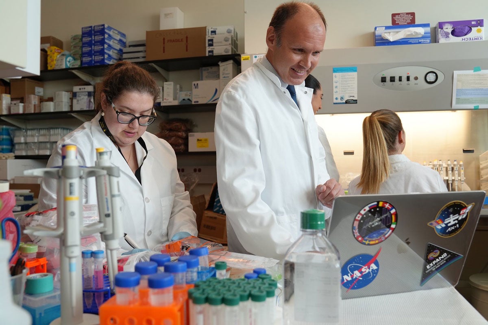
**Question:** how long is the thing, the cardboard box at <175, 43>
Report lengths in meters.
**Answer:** ~0.37 m

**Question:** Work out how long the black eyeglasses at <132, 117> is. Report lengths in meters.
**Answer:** ~0.13 m

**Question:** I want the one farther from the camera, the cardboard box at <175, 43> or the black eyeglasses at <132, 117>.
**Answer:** The cardboard box

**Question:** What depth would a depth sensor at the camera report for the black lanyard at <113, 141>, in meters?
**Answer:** ~2.08 m

